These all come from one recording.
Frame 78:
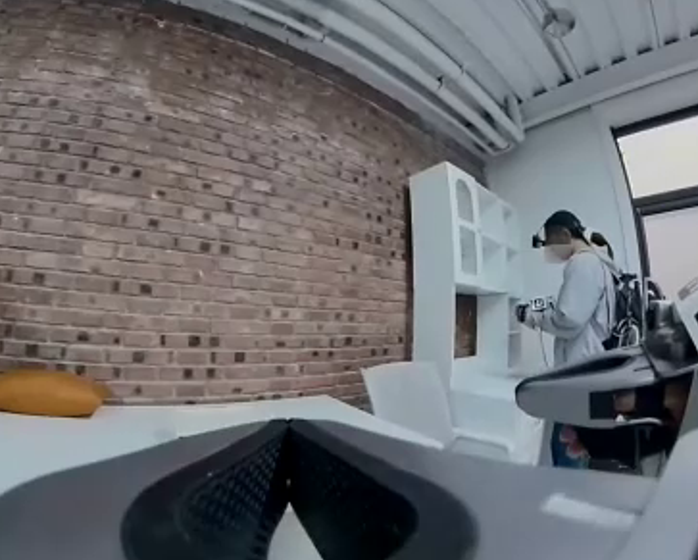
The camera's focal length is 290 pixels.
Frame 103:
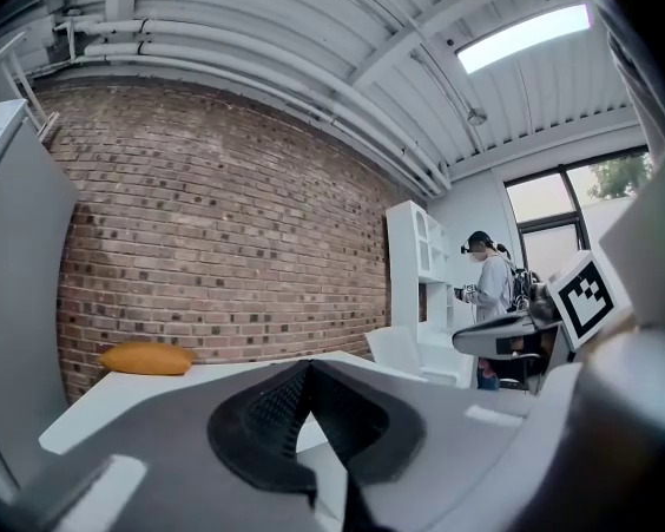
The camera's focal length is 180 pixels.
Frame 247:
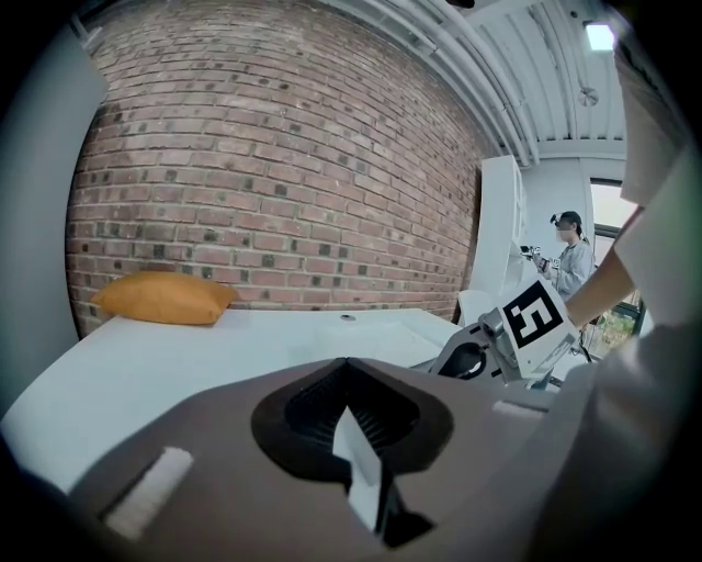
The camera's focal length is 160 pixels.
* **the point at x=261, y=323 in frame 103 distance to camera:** 2.9 ft
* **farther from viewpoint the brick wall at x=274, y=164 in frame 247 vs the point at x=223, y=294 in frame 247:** the brick wall at x=274, y=164 in frame 247
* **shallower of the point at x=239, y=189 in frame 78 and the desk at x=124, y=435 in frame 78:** the desk at x=124, y=435 in frame 78
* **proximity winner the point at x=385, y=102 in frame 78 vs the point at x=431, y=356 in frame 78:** the point at x=431, y=356 in frame 78
